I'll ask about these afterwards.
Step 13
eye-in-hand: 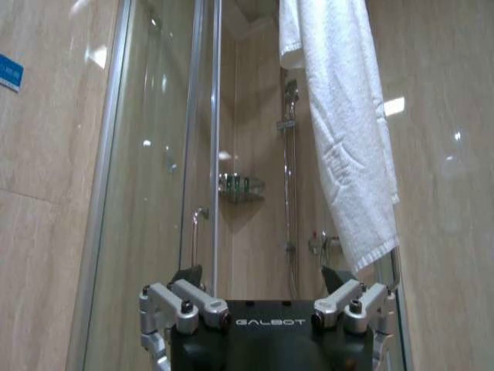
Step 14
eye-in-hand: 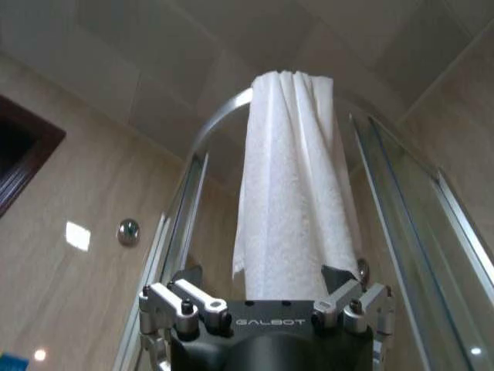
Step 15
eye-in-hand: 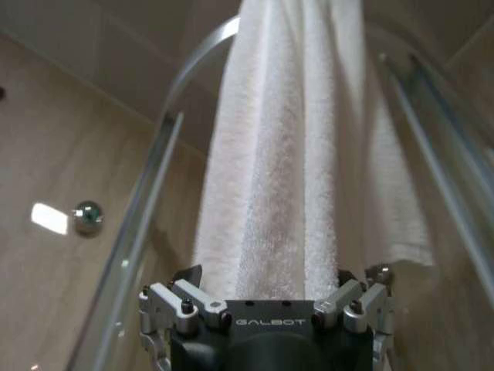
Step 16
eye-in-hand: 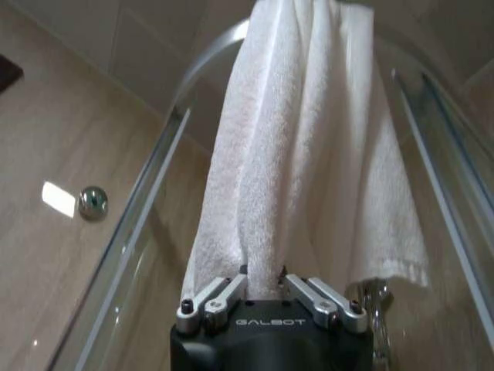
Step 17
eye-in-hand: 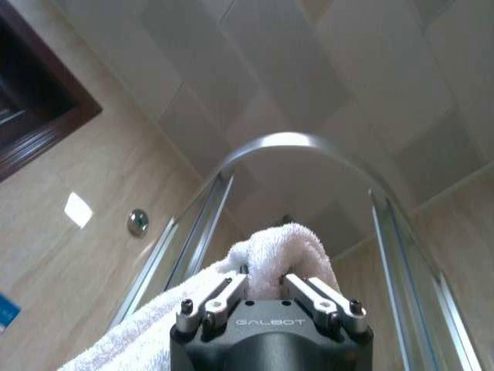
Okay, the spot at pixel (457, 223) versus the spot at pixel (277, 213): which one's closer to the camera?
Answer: Going with the spot at pixel (457, 223).
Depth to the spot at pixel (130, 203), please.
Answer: That's 115.2 centimeters.
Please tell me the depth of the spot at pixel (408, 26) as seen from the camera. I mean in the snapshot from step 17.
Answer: Somewhere near 97.4 centimeters.
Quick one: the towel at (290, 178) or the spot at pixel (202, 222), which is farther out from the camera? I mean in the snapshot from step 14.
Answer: The spot at pixel (202, 222) sits farther back.
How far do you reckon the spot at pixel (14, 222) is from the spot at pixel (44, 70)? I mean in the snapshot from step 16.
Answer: Roughly 50.8 centimeters in a straight line.
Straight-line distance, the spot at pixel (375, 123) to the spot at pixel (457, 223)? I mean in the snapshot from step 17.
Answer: 48.6 centimeters or so.
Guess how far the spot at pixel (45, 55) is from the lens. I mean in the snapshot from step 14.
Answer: Approximately 120.2 centimeters.
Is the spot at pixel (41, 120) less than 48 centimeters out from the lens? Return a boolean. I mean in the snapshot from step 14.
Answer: False
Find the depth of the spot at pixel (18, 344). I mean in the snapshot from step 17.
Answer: Approximately 72.3 centimeters.
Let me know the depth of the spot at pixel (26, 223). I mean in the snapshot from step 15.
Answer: It's 77.8 centimeters away.
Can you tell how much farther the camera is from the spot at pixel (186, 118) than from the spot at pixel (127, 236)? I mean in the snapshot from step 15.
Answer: 69.5 centimeters more distance.
